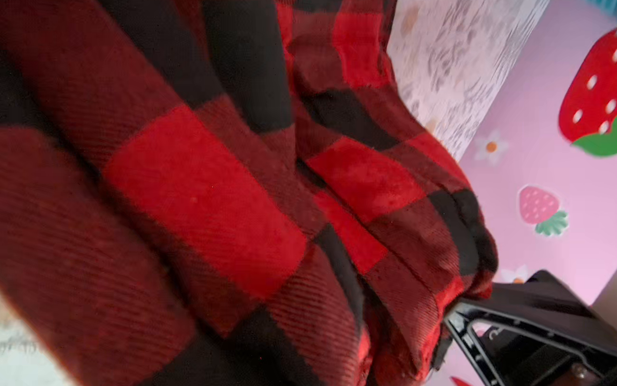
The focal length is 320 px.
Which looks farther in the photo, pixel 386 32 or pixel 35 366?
pixel 386 32

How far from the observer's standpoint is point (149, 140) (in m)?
0.069

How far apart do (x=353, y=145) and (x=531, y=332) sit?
123 mm

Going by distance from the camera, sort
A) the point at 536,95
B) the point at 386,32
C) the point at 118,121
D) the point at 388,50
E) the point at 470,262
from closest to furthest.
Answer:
the point at 118,121 < the point at 470,262 < the point at 386,32 < the point at 388,50 < the point at 536,95

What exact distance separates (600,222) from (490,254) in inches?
21.18

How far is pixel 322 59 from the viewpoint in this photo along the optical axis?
174mm

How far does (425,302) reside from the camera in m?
0.127

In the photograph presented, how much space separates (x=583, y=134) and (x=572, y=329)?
20.42 inches

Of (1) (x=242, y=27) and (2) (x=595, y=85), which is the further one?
(2) (x=595, y=85)

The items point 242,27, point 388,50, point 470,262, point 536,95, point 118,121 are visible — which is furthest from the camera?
point 536,95

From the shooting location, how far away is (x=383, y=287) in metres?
0.126

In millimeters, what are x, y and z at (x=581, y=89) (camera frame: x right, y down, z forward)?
(441, -153, 519)

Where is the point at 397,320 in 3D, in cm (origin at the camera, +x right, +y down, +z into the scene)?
(3.6, 4.8, 12.3)

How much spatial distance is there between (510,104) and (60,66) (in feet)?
2.210

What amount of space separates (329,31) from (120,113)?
135 millimetres

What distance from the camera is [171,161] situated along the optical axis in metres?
0.070

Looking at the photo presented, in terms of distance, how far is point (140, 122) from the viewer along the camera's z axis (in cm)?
6.9

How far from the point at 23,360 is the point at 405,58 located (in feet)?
1.038

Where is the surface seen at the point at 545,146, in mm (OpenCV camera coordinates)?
(415, -73, 556)

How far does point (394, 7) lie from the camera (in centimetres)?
22.7

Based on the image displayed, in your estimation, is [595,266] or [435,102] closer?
[435,102]

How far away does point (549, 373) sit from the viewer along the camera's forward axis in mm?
144

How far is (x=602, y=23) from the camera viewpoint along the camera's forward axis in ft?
1.631
